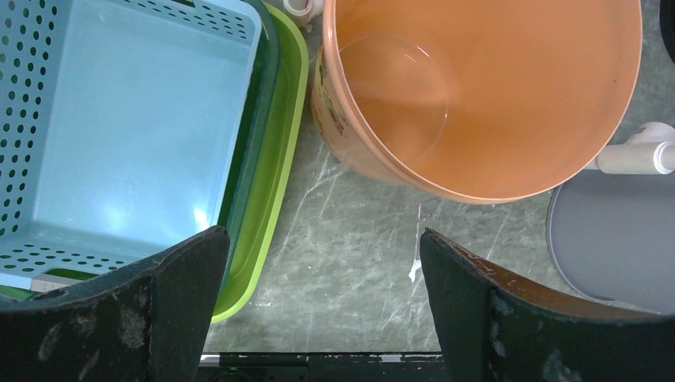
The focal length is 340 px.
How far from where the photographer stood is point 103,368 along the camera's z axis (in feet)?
0.234

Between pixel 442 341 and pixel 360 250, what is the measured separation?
1.175ft

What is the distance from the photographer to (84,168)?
0.375m

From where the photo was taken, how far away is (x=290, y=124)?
1.236 feet

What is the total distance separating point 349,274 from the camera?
47.4cm

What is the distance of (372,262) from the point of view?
480 mm

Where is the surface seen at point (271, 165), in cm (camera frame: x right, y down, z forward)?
(-8.0, -3.4, 42.7)

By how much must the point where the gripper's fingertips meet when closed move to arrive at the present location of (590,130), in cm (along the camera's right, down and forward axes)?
(20.3, -6.6, 11.4)

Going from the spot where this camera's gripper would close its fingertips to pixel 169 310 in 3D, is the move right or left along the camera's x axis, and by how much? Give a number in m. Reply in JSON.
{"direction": "left", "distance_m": 0.042}

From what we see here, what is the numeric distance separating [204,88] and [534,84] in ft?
1.139

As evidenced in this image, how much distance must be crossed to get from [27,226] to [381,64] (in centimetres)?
45.9

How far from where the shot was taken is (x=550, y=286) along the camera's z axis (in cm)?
53.6

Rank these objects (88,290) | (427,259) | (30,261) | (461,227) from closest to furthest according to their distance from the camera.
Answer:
(88,290), (427,259), (30,261), (461,227)

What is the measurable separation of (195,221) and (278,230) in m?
0.104

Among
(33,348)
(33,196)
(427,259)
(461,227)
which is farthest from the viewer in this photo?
(461,227)

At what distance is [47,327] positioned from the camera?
0.057m

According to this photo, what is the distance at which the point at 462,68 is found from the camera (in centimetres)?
43.9

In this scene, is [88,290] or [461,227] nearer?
[88,290]

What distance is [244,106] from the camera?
32.1 centimetres

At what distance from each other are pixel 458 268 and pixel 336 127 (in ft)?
0.720

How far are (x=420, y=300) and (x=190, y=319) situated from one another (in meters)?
0.435

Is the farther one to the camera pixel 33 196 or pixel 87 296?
pixel 33 196

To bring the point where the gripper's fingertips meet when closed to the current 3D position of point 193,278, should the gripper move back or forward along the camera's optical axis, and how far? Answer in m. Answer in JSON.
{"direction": "back", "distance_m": 0.036}

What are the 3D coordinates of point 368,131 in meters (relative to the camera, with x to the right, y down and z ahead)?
(0.020, -0.039, 0.216)

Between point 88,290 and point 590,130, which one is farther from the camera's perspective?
point 590,130

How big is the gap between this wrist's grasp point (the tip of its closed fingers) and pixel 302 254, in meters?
0.320

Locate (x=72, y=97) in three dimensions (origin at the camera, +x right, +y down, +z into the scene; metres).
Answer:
(-0.283, -0.103, 0.364)
